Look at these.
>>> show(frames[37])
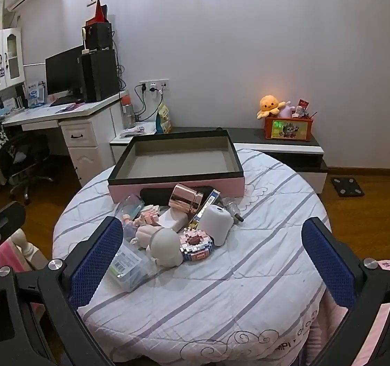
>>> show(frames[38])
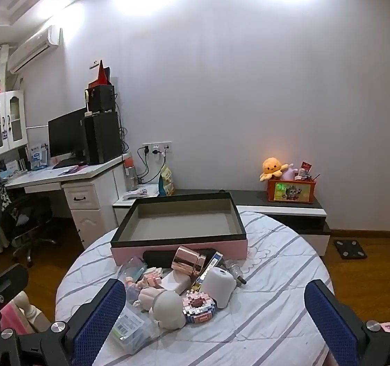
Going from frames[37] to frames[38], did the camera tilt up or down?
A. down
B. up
B
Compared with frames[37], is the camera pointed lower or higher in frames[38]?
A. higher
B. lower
A
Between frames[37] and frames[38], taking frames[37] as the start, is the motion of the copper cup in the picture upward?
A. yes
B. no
B
